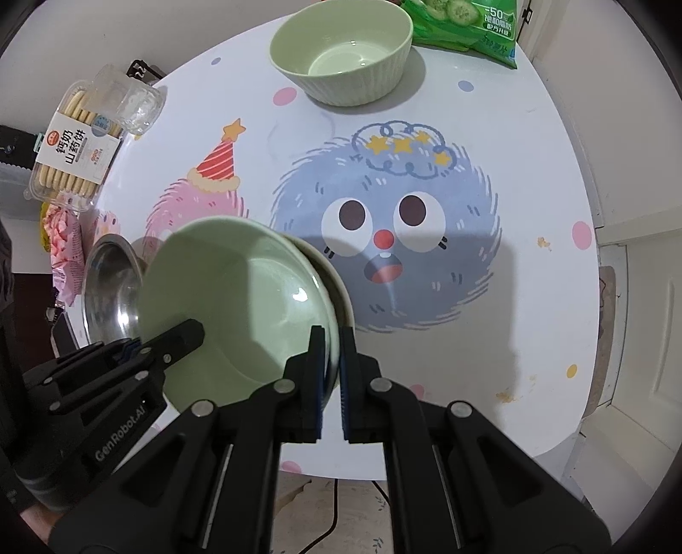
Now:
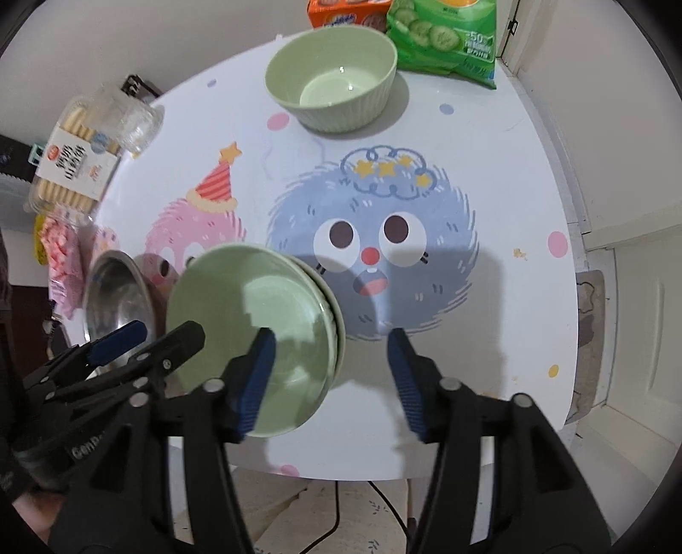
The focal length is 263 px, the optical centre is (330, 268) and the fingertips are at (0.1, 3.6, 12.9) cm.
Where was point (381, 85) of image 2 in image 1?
[395, 54]
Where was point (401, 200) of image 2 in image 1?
[418, 179]
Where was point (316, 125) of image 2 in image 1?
[326, 99]
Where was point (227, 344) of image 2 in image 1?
[223, 331]
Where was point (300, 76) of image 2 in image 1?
[308, 47]
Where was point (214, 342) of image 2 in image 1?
[209, 330]
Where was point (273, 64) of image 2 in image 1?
[279, 34]
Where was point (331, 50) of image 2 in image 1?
[342, 22]
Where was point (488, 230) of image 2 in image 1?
[511, 216]
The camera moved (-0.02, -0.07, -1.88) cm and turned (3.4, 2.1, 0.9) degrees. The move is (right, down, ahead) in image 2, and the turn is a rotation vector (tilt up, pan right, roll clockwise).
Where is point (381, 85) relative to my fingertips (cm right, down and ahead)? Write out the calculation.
Match in image 1: (395, 54)
Lens distortion: too large to triangulate
Estimated depth ≈ 15.7 cm
Right of the camera ≈ 3.8 cm
Down from the camera ≈ -13.5 cm
Offset = (right, down, depth) − fingertips = (3.8, -13.5, 15.7) − (0.1, 3.6, 12.9) = (3.7, -17.1, 2.8) cm
Between the fingers? no
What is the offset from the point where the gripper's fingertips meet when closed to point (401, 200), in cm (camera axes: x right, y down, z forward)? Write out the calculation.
Match in image 1: (418, 179)
Lens distortion: small
Without the rotation = (418, 179) rotated by (-3.4, -2.1, -0.9) degrees = (405, 196)
Parallax in x = 405 − 401 = 4 px, too small to triangulate
Estimated depth ≈ 20.7 cm
Right of the camera ≈ 5.9 cm
Down from the camera ≈ -5.6 cm
Offset = (right, down, depth) − fingertips = (5.9, -5.6, 20.7) − (0.1, 3.6, 12.9) = (5.8, -9.2, 7.8) cm
Between the fingers? no
